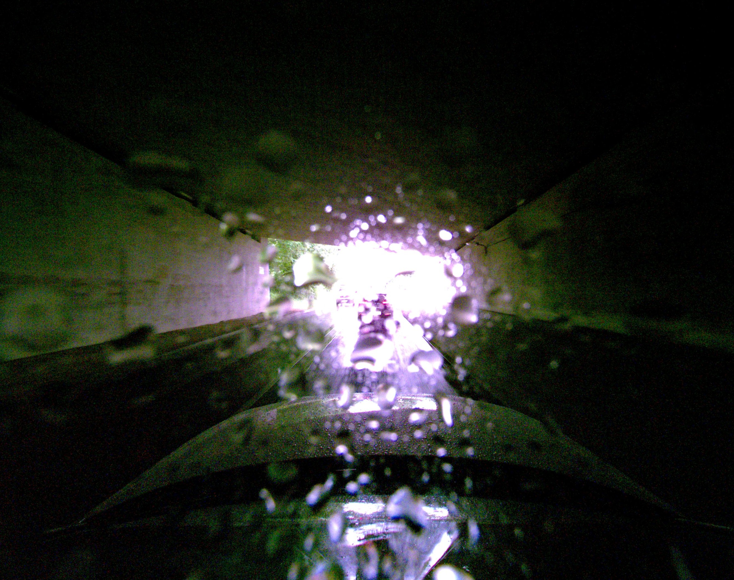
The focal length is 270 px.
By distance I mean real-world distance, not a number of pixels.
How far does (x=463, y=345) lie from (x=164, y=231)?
35.3ft

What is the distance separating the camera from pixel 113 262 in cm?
786

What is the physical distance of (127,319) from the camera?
8235 mm

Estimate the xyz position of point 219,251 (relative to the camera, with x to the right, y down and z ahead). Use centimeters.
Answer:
(-741, -179, 1334)

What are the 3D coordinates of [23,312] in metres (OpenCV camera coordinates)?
(-7.38, 0.50, 5.81)

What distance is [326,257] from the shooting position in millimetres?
26827

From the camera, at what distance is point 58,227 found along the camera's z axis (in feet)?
21.4

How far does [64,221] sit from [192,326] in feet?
18.1

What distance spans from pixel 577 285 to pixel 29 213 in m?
14.4

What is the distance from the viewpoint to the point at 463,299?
20347 mm

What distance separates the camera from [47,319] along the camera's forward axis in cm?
622

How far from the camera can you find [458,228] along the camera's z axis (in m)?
16.7

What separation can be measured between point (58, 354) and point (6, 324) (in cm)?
106

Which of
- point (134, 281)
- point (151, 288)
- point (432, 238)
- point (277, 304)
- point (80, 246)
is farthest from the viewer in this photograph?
point (277, 304)

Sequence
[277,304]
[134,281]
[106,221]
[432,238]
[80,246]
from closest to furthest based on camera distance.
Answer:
[80,246]
[106,221]
[134,281]
[432,238]
[277,304]

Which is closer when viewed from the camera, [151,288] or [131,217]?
[131,217]

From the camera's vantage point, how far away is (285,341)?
8317 millimetres

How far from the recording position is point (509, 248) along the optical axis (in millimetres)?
13224

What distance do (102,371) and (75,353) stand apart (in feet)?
8.23

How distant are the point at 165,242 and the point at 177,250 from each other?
2.06ft

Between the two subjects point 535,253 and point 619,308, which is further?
point 535,253

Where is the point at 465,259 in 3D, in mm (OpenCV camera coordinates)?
(6641, -1999, 19494)

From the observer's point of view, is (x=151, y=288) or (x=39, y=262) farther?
(x=151, y=288)
